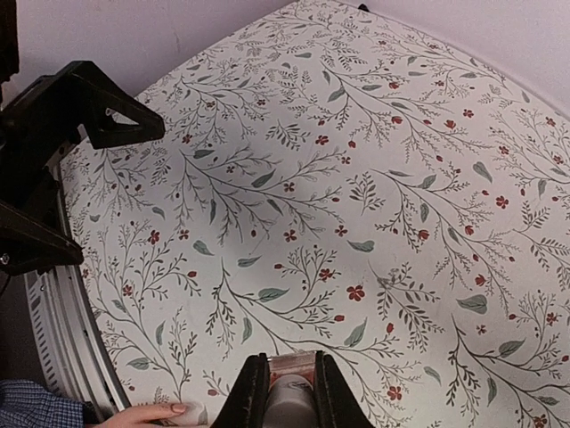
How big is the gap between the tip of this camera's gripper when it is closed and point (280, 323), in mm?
198

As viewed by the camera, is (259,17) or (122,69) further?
(259,17)

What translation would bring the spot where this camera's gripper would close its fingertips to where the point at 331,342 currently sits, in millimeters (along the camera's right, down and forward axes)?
(41, 69, 170)

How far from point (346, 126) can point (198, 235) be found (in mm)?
235

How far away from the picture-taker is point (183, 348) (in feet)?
0.948

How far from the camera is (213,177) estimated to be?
1.277 feet

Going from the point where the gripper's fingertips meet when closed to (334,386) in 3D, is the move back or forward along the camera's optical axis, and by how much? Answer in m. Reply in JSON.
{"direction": "back", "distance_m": 0.024}

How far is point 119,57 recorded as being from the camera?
1.711 feet

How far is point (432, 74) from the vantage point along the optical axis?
1.322 feet

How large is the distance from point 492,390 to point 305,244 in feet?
0.802

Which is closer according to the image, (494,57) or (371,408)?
(371,408)

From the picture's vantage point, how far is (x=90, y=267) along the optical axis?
0.366m

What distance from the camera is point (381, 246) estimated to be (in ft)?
0.977

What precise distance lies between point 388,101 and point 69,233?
0.537m

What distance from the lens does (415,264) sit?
281 mm

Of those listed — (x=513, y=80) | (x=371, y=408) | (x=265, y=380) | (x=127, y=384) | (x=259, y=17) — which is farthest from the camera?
(x=259, y=17)

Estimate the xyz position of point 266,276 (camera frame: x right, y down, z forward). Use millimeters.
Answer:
(-20, 66, 310)

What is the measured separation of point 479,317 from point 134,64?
2.431 feet

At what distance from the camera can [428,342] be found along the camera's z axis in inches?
9.55

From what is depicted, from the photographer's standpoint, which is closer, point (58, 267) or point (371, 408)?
point (371, 408)

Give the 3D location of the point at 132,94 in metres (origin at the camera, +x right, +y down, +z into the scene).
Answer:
(-0.351, -0.270, 0.596)

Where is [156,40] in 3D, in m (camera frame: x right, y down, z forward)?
(-0.284, -0.376, 0.550)

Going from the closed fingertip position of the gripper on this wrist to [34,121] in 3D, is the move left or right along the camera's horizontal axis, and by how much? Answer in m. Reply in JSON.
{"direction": "left", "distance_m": 0.153}

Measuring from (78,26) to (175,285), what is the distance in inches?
21.08

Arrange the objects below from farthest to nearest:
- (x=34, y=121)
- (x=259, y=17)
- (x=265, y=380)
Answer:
(x=259, y=17) > (x=34, y=121) > (x=265, y=380)

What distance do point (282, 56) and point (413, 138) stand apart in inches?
11.33

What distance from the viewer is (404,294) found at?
0.270 m
